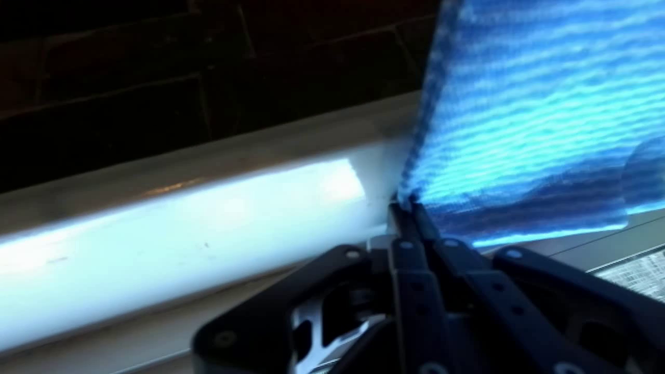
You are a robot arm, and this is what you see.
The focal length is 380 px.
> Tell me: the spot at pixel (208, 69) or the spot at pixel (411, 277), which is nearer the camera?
the spot at pixel (411, 277)
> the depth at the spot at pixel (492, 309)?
around 0.088 m
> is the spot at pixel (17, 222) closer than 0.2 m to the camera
yes
